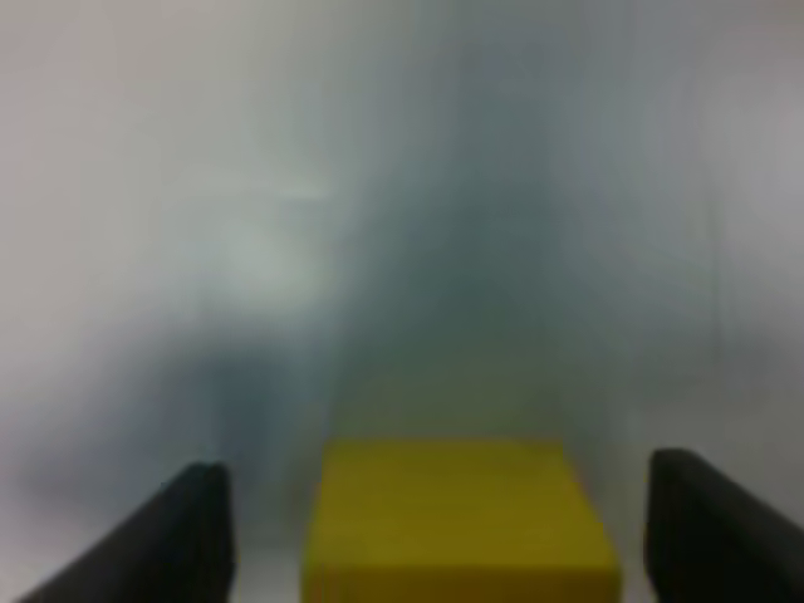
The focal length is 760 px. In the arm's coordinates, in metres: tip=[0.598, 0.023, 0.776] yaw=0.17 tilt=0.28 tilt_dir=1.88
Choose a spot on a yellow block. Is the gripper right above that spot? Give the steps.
Yellow block: pixel (459, 521)
Where the gripper would land: (420, 493)
Gap right in the image ~ 0.005 m
Gap up in the image ~ 0.002 m
Image right, in the arm's axes = (cos(yaw), sin(yaw)) = (cos(0.17), sin(0.17)) = (0.986, 0.169)
Image up, in the arm's axes = (-sin(yaw), cos(yaw)) = (-0.169, 0.986)
Move = gap right * image right + gap up * image up = 0.005 * (0.986, 0.169) + 0.002 * (-0.169, 0.986) = (0.005, 0.003) m
Target = tip + move = (0.598, 0.023) + (0.005, 0.003) = (0.603, 0.026) m
Distance to move = sqrt(0.005**2 + 0.003**2) = 0.006 m
Lined up (within 0.02 m)? 0.006 < 0.02, so yes
